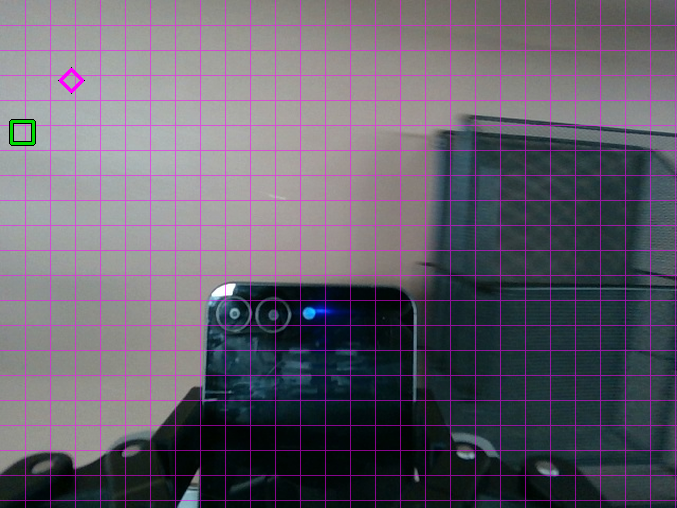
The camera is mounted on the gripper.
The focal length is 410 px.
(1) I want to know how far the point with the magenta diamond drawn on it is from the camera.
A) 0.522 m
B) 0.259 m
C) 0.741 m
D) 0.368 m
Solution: D
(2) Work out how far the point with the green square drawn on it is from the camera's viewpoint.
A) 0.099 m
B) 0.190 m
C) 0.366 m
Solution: C
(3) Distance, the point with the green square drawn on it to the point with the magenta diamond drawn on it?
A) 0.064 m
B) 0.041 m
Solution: A
